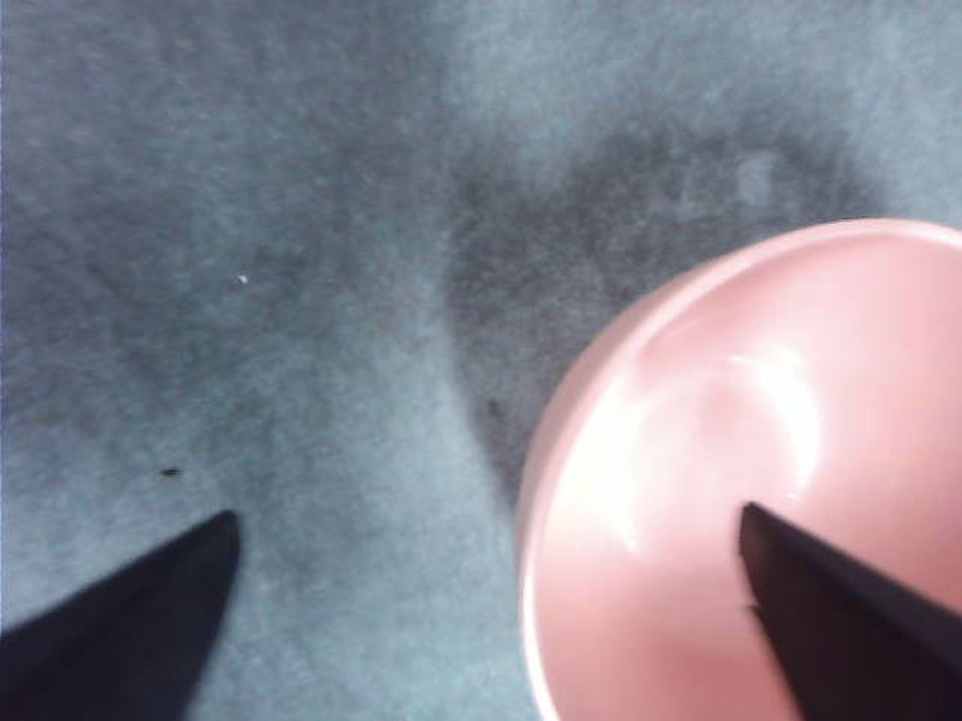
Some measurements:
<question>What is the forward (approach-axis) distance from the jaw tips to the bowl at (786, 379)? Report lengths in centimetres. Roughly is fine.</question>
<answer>6</answer>
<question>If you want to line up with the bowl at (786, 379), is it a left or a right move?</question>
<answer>right</answer>
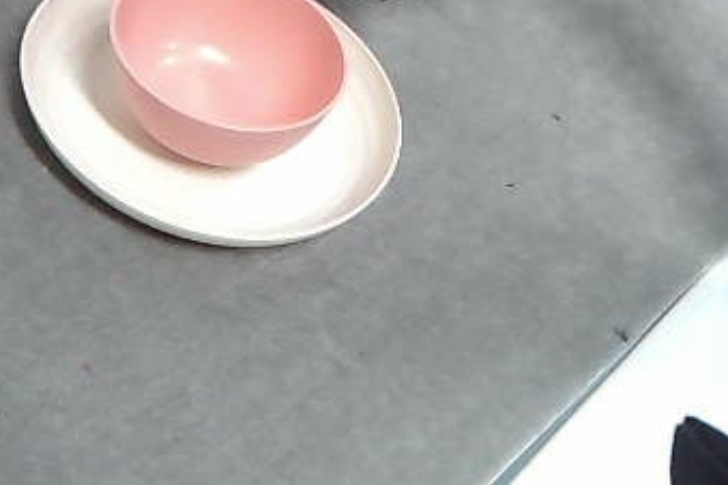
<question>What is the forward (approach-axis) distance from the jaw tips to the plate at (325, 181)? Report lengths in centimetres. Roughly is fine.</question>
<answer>39</answer>
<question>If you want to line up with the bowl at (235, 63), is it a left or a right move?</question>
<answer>left</answer>
